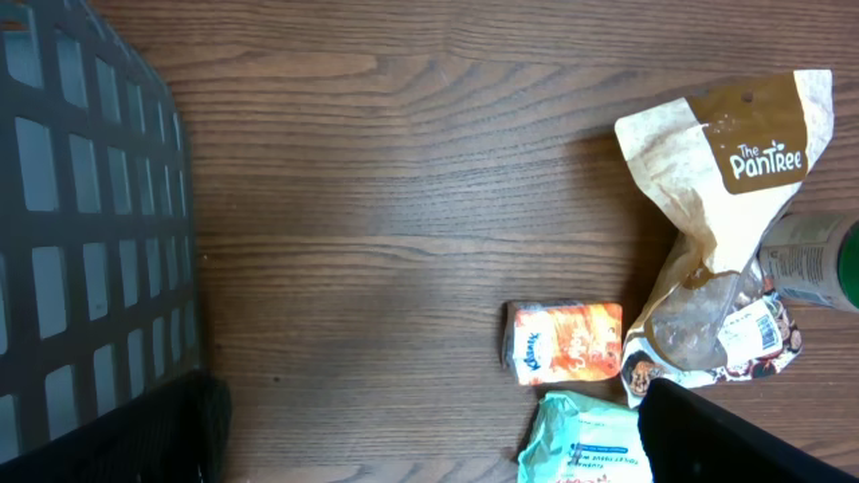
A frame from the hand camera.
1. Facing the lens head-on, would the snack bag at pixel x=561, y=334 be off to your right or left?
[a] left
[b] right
a
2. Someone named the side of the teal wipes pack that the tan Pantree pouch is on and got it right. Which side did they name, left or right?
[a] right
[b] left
a
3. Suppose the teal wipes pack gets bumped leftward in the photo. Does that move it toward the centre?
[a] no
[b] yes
b
